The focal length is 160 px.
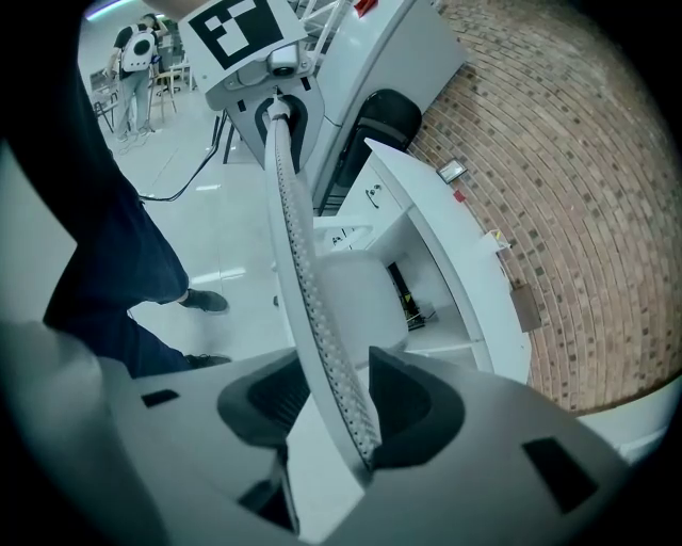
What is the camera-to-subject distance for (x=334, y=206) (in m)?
1.154

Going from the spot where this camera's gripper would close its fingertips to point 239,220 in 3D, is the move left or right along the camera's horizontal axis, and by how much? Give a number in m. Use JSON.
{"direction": "left", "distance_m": 0.671}

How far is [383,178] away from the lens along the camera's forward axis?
58.7 cm

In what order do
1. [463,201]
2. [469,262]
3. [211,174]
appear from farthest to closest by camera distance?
[211,174] > [463,201] > [469,262]

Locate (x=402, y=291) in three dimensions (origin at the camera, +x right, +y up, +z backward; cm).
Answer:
(48.2, -16.6, -119.4)

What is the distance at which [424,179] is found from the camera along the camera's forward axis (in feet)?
1.995

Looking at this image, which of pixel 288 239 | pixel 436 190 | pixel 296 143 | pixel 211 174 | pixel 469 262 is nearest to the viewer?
pixel 288 239

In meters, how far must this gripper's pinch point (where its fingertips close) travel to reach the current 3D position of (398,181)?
0.550

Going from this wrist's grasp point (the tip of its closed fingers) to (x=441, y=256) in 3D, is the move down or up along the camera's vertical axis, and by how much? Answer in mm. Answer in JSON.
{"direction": "up", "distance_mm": 97}

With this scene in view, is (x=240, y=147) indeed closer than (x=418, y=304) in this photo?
No

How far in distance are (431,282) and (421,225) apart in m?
0.574

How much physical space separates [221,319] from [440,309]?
124.2cm

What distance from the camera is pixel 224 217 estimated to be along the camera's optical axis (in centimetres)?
91.4

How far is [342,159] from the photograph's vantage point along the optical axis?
0.819 metres

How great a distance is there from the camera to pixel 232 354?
64.4 cm

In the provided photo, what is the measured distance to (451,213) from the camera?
21.84 inches

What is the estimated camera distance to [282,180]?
10.5 cm

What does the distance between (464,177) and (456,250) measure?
640 mm

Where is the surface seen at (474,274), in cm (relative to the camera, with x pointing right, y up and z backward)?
(42.8, -1.4, -42.3)

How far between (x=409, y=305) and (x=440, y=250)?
787mm

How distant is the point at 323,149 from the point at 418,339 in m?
1.149

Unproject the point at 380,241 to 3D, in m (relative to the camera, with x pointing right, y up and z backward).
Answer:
(0.188, 0.133, -0.720)

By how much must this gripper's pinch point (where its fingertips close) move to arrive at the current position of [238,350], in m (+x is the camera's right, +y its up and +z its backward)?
(-0.494, -0.341, -0.557)

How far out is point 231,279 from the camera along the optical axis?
0.788 metres

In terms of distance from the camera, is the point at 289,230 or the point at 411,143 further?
the point at 411,143

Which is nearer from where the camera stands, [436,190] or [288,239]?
[288,239]

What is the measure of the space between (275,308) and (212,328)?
34.5cm
